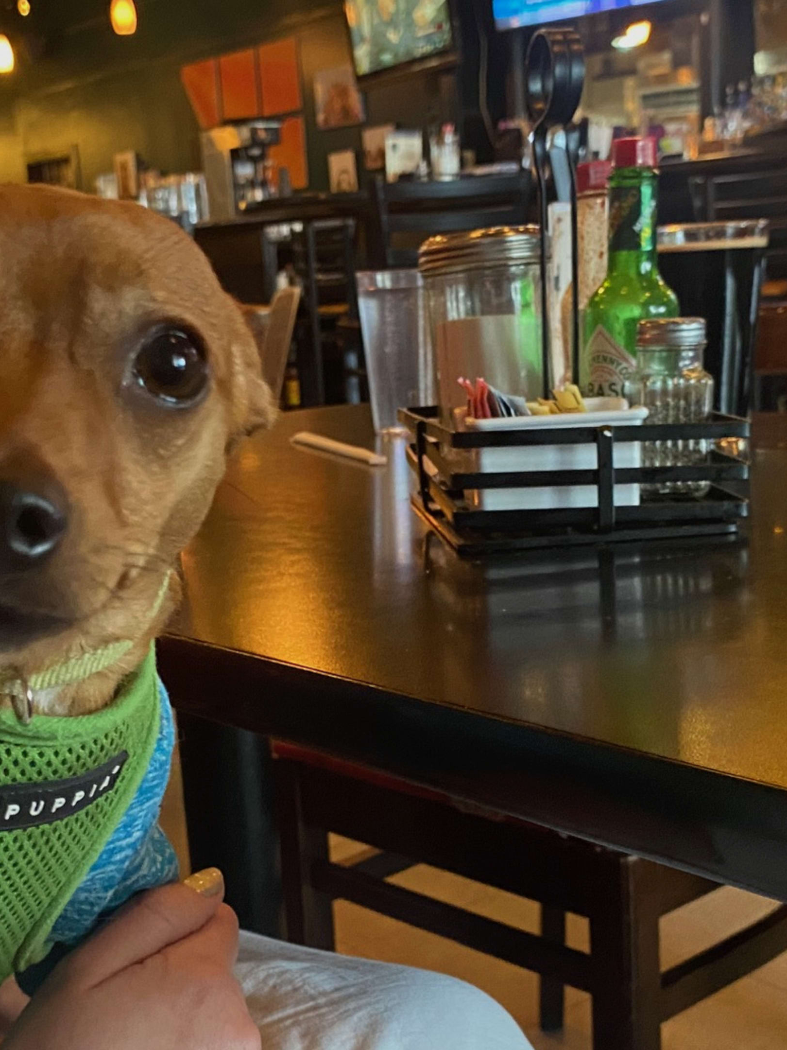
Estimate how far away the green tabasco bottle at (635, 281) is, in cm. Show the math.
Opposite edges: (653, 137), (609, 396)
Real span: about 23.3 cm
Apparent span = sqrt((653 - 609)^2 + (396 - 137)^2) = 263 px
Focal length: about 1330 px
Depth = focal length * real span / apparent span = 1330 * 23.3 / 263 = 117.8 cm
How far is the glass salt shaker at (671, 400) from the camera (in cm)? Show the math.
Opposite edges: (670, 317), (669, 494)
Real span: about 14.7 cm
Apparent span = sqrt((670 - 669)^2 + (494 - 317)^2) = 177 px
Depth = focal length * real span / apparent span = 1330 * 14.7 / 177 = 110.5 cm
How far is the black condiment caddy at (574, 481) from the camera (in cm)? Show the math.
Opposite edges: (415, 479), (749, 484)
Real span: about 24.4 cm
Apparent span = sqrt((749 - 415)^2 + (484 - 479)^2) = 334 px
Depth = focal length * real span / apparent span = 1330 * 24.4 / 334 = 97.2 cm
